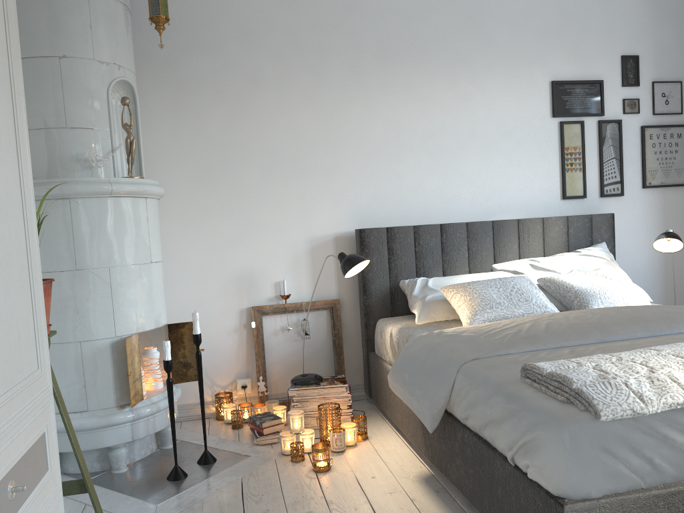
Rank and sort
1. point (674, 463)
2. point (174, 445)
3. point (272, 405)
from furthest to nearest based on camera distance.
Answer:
point (272, 405) > point (174, 445) > point (674, 463)

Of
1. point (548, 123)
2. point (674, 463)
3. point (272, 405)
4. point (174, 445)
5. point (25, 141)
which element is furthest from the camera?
point (548, 123)

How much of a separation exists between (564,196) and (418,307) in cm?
143

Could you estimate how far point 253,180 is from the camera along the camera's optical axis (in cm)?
348

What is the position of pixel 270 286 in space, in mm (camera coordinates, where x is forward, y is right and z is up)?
(3530, -424, -116)

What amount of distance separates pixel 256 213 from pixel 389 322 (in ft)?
3.31

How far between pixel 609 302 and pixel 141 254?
233cm

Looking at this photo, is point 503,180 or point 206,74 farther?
point 503,180

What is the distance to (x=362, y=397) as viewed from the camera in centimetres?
364

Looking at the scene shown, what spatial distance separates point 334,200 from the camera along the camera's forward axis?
3579 millimetres

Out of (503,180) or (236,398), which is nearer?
(236,398)

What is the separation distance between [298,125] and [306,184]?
0.35 m

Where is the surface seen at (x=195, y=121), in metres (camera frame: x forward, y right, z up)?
(3.39, -0.84, 0.84)

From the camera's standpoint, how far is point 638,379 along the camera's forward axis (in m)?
1.66

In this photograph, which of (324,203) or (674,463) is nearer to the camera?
(674,463)

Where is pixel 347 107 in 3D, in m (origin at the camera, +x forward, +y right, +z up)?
(3.56, 0.03, 0.96)

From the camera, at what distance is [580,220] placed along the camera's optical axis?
3726 millimetres

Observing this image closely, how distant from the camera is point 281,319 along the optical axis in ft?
11.7

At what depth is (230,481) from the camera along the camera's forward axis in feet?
8.36

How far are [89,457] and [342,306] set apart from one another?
1.60m

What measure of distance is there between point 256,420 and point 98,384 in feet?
2.68

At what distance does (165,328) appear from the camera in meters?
3.01

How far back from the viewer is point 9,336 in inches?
37.6
